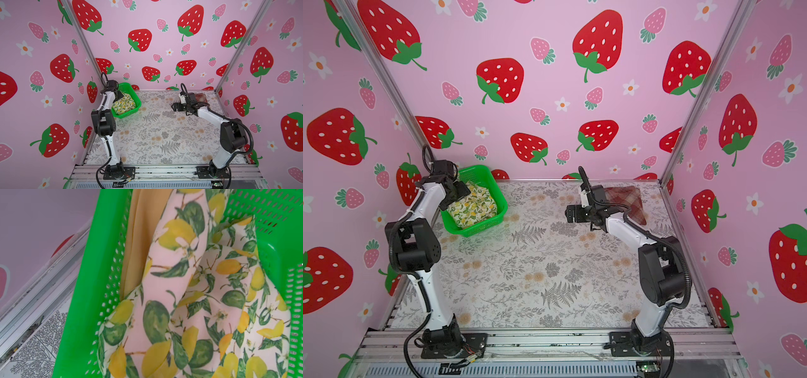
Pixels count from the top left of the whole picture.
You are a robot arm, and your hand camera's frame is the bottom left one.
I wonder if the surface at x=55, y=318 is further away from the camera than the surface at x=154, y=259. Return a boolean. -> True
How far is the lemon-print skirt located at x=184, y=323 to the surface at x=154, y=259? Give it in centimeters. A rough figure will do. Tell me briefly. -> About 5 centimetres apart.
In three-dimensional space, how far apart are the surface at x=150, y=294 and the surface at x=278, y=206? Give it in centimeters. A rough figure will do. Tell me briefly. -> Just about 20 centimetres.
